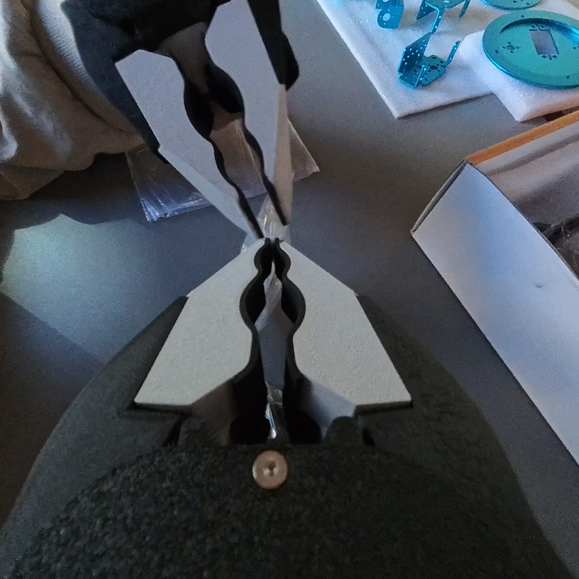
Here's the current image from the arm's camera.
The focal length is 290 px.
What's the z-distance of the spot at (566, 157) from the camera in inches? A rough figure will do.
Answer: 8 inches
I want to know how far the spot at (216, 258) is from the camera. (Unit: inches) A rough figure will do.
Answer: 10 inches
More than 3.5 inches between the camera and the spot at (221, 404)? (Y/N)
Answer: N
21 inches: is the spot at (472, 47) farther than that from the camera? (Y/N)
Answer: N
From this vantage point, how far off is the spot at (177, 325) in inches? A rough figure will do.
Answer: 3 inches
